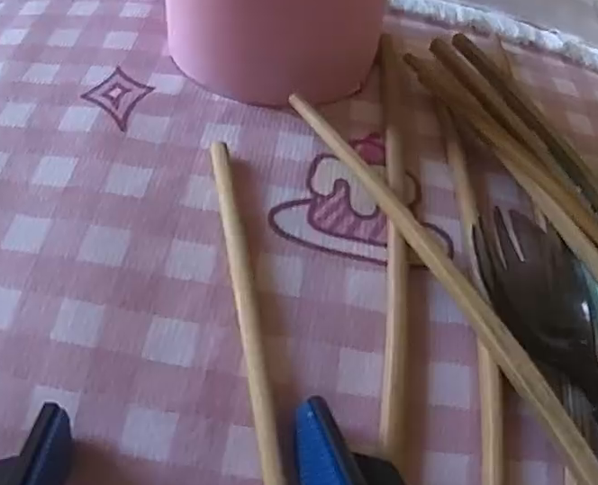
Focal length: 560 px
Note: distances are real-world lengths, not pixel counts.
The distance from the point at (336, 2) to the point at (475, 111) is 65 mm.
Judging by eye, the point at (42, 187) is 154 mm from the camera.
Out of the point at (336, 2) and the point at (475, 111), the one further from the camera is the point at (475, 111).
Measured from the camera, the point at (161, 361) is 129 mm away.
